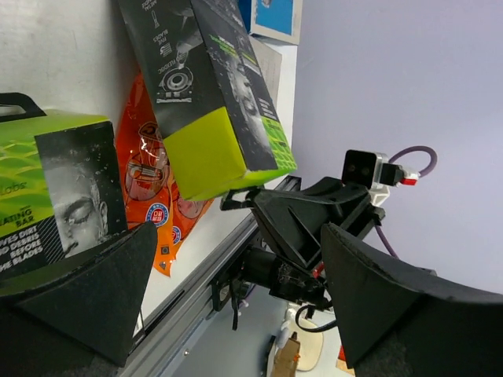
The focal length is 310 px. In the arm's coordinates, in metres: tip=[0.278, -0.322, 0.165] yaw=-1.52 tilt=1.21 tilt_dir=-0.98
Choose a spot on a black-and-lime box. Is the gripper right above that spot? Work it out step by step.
Black-and-lime box: at (61, 204)
Spot straight below the gripper: (98, 195)
Gap right in the picture ~ -0.023 m
Gap up in the picture ~ 0.003 m
Picture right, in the arm's axes = (cos(yaw), sin(yaw)) = (cos(-1.52), sin(-1.52)) = (0.051, -0.999)
Picture up, in the arm's axes = (-sin(yaw), cos(yaw)) = (0.999, 0.051)
Move = gap right * picture right + gap up * picture up = -0.023 * (0.051, -0.999) + 0.003 * (0.999, 0.051) = (0.002, 0.023) m
New position = tip + move = (0.278, -0.322) + (0.002, 0.023) = (0.280, -0.299) m
Distance to move = sqrt(0.002**2 + 0.023**2) = 0.023 m
Lined up (within 0.02 m)? 0.023 >= 0.02, so no
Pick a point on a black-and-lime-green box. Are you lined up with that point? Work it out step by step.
Black-and-lime-green box: at (225, 143)
Spot straight below the gripper: (98, 195)
Gap right in the picture ~ 0.045 m
Gap up in the picture ~ 0.029 m
Picture right, in the arm's axes = (cos(yaw), sin(yaw)) = (cos(-1.52), sin(-1.52)) = (0.051, -0.999)
Picture up, in the arm's axes = (-sin(yaw), cos(yaw)) = (0.999, 0.051)
Move = gap right * picture right + gap up * picture up = 0.045 * (0.051, -0.999) + 0.029 * (0.999, 0.051) = (0.031, -0.043) m
New position = tip + move = (0.278, -0.322) + (0.031, -0.043) = (0.309, -0.365) m
Distance to move = sqrt(0.031**2 + (-0.043)**2) = 0.053 m
Lined up (within 0.02 m)? 0.053 >= 0.02, so no
